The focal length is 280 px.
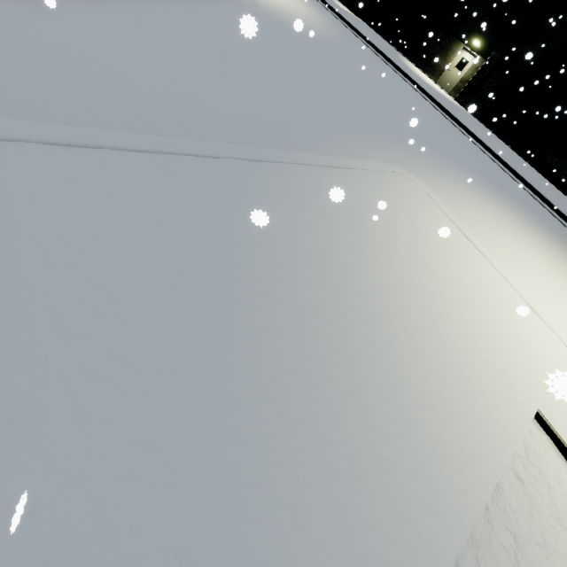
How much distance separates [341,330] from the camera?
3.21 meters

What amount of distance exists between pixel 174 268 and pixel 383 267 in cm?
300

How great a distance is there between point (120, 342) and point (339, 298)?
237 cm

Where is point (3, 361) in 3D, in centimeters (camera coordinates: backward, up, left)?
(-182, -50, 179)

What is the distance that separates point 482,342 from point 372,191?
3.28m

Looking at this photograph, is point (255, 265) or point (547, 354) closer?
point (255, 265)

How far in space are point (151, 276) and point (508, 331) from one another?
5.54 meters

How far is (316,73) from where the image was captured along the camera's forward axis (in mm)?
9891

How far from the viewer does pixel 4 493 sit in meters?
1.51

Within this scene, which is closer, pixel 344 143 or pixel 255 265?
pixel 255 265

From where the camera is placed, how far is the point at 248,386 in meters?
2.39

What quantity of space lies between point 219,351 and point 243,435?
690mm

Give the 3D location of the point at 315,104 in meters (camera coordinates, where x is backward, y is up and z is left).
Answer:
(-7.96, 5.01, -0.91)

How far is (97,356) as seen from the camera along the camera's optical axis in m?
2.05

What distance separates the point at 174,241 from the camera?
9.57 ft

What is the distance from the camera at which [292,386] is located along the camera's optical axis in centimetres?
255

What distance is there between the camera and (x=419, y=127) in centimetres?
1196

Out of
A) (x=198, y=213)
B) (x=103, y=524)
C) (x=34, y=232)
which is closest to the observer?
(x=103, y=524)

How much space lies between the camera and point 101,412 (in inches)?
74.1

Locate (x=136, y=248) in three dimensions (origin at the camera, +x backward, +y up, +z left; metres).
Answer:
(-2.69, 0.33, 1.39)

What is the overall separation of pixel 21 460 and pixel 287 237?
306 centimetres

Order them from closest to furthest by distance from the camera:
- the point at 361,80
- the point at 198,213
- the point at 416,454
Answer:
1. the point at 416,454
2. the point at 198,213
3. the point at 361,80

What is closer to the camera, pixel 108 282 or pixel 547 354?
pixel 108 282
